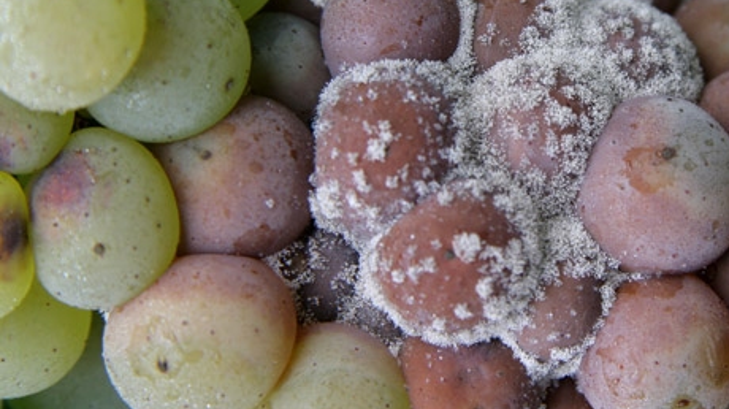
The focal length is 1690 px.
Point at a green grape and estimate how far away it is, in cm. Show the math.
Pixel: (202, 341)
Opposite edges: (121, 395), (286, 286)
Size in pixels = √((286 − 121)² + (395 − 286)²) = 198 px
Actual size ≈ 1.5 cm
Distance from the camera = focal length × actual size / size in pixels = 1690 × 1.5 / 198 = 12.8 cm
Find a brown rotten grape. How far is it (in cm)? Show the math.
Pixel: (663, 187)
Opposite edges: (655, 97), (671, 271)
Size in pixels = √((671 − 655)² + (271 − 97)²) = 175 px
Actual size ≈ 1.3 cm
Distance from the camera = focal length × actual size / size in pixels = 1690 × 1.3 / 175 = 12.6 cm
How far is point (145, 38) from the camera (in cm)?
12.2
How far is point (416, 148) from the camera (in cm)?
12.8
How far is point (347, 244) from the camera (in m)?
0.13
